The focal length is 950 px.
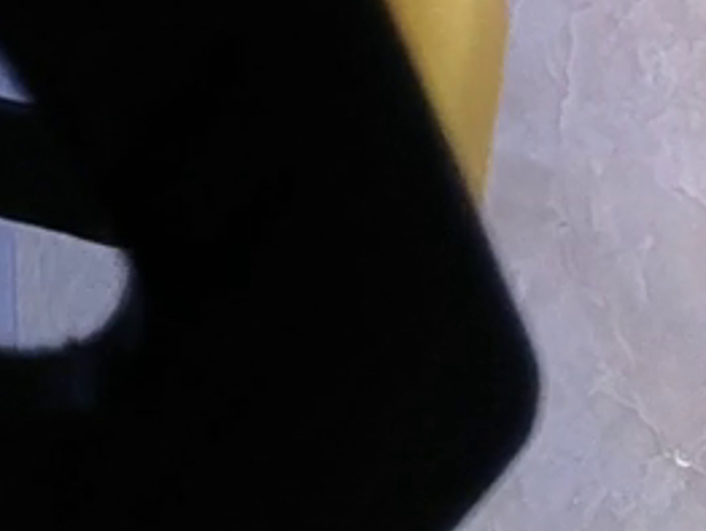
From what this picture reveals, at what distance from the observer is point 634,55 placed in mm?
264

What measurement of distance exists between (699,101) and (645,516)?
112mm

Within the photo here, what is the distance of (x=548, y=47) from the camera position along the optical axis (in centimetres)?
28.9

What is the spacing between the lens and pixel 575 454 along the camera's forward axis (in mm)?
266

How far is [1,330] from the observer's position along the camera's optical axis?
61.8 cm

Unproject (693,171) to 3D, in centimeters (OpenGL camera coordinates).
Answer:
(9.3, 2.5, -24.7)

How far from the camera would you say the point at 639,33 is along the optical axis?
26.3cm

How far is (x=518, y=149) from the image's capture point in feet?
0.97

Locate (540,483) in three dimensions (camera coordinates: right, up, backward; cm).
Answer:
(5.6, -6.4, -27.4)

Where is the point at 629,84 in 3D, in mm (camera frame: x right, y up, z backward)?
(81, 51, -265)

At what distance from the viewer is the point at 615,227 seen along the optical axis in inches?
10.42

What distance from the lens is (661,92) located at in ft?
0.84

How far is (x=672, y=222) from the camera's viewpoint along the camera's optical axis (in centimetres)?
25.1
